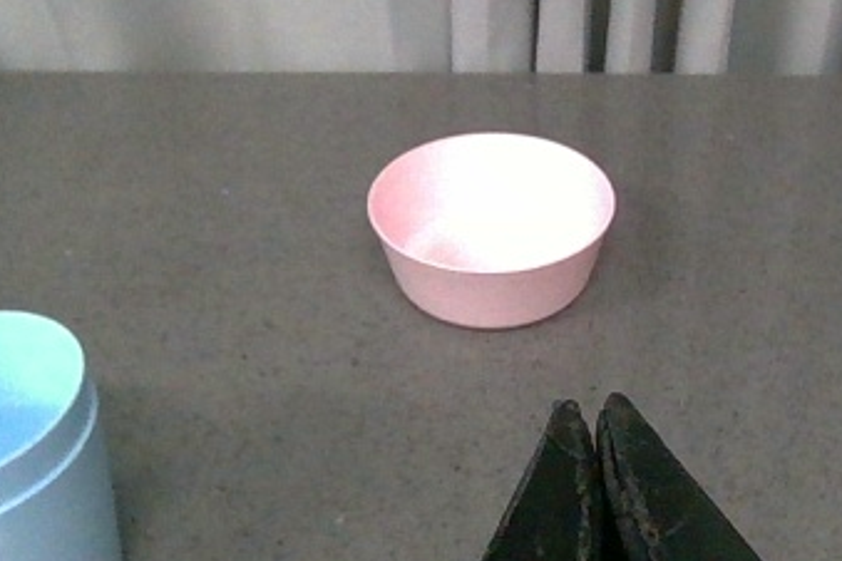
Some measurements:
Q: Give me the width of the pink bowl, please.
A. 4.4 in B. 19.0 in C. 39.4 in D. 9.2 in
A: A. 4.4 in
